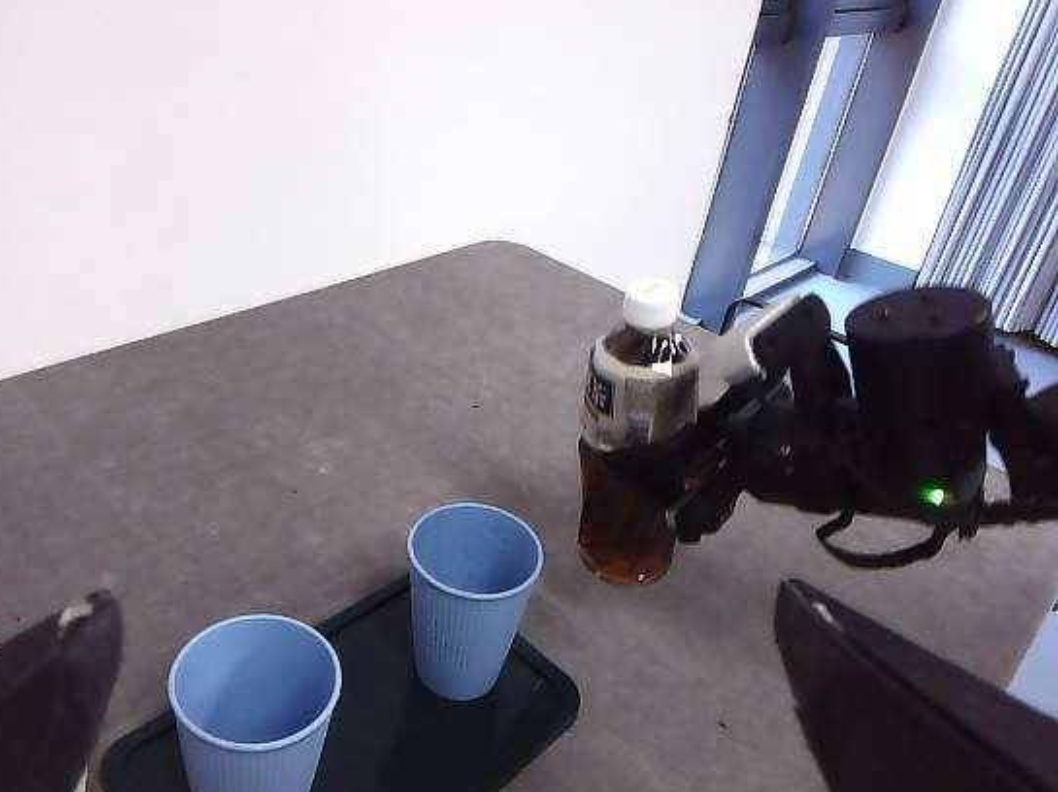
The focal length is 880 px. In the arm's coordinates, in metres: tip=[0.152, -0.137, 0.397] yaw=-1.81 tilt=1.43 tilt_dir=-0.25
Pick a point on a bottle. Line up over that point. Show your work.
Bottle: pixel (641, 396)
Going straight down, the gripper lands: below the picture
Error right in the picture ≈ 0.127 m
Error up in the picture ≈ 0.372 m
Picture right, in the arm's axes = (cos(yaw), sin(yaw)) = (cos(-1.81), sin(-1.81)) = (-0.237, -0.972)
Picture up, in the arm's axes = (-sin(yaw), cos(yaw)) = (0.972, -0.237)
Move = error right × picture right + error up × picture up = 0.127 × (-0.237, -0.972) + 0.372 × (0.972, -0.237) = (0.331, -0.212) m
Target = tip + move = (0.152, -0.137) + (0.331, -0.212) = (0.483, -0.349) m
Distance to move = √(0.331² + (-0.212)²) = 0.393 m
Lined up before moving (within 0.02 m)? 0.393 ≥ 0.02, so no
